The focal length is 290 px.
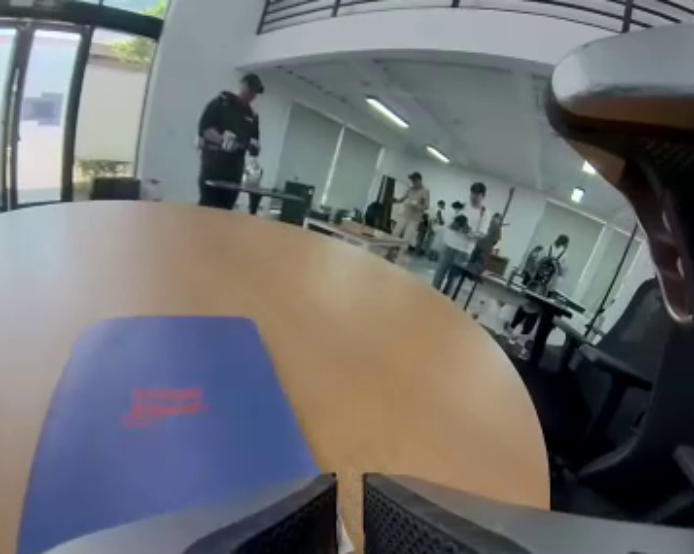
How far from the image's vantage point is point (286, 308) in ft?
1.084

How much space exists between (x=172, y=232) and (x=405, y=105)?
190.48 inches

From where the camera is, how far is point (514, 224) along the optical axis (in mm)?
6076

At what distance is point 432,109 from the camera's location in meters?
4.134

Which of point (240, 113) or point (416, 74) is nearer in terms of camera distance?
point (240, 113)

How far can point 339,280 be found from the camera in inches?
18.36

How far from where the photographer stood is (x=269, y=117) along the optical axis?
448.1cm

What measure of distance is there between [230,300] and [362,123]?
6.472 m

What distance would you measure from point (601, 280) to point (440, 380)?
23.377ft

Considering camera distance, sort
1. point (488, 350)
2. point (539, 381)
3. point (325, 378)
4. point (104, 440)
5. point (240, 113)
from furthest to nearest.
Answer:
point (240, 113), point (539, 381), point (488, 350), point (325, 378), point (104, 440)

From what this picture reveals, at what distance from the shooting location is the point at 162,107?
129.19 inches

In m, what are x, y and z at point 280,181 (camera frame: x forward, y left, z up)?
(5.150, 1.157, 1.708)

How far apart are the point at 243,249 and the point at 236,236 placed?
0.271 feet

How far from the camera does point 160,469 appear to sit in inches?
5.40

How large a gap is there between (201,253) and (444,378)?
381mm

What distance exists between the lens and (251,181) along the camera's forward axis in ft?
7.580

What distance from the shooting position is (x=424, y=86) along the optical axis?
3.475m

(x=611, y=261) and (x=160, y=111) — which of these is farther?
(x=611, y=261)

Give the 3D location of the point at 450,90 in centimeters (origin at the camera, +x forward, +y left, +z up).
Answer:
(331.3, -123.4, 233.0)

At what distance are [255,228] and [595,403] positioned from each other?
117.9 centimetres

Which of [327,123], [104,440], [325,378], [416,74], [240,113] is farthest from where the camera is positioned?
[327,123]

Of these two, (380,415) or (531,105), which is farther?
(531,105)

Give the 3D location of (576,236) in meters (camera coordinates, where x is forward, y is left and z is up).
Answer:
(5.395, -4.845, 1.043)
